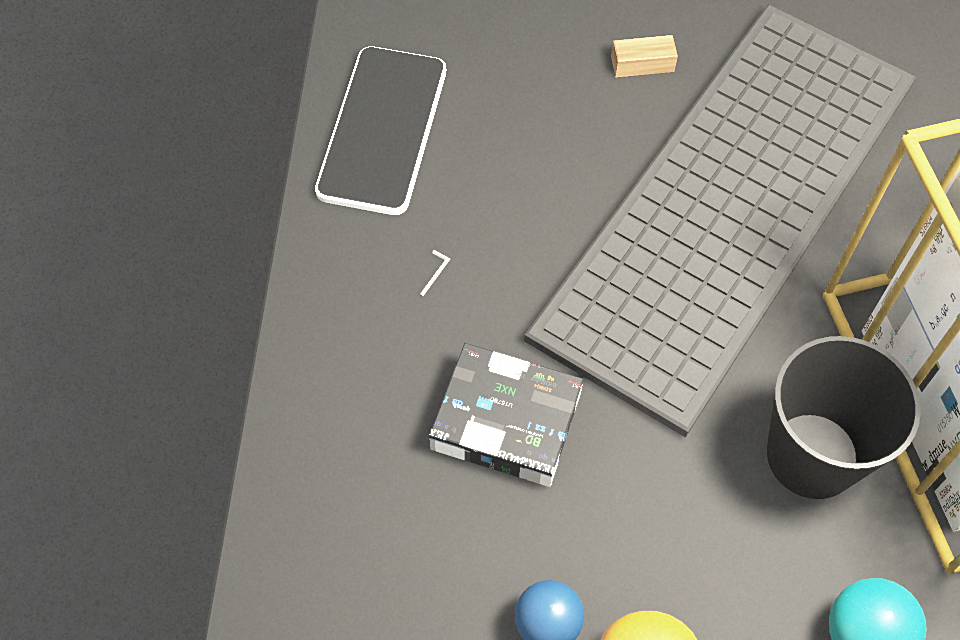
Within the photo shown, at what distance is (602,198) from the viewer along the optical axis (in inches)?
37.85

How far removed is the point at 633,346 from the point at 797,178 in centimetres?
18.9

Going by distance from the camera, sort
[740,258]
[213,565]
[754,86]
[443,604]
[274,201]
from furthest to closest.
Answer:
[274,201] → [213,565] → [754,86] → [740,258] → [443,604]

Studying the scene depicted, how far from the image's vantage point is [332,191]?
37.51 inches

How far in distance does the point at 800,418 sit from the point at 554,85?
32.5 cm

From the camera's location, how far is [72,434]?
63.84 inches

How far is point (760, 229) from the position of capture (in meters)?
0.930

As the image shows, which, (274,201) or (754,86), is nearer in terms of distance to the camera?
(754,86)

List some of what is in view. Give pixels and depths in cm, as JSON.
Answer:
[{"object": "keyboard", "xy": [720, 219], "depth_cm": 93.4}, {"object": "box", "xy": [506, 414], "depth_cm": 85.1}]

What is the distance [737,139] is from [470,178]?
0.202m

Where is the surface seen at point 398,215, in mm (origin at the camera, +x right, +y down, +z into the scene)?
(-60, -77, 953)

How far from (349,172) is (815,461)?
40.1 centimetres

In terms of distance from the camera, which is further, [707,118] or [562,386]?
[707,118]

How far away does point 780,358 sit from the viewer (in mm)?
901

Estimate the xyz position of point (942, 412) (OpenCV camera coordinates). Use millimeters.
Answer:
(293, 59, 819)

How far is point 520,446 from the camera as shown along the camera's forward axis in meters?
0.840

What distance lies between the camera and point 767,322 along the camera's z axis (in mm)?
914

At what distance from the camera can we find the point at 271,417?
878mm
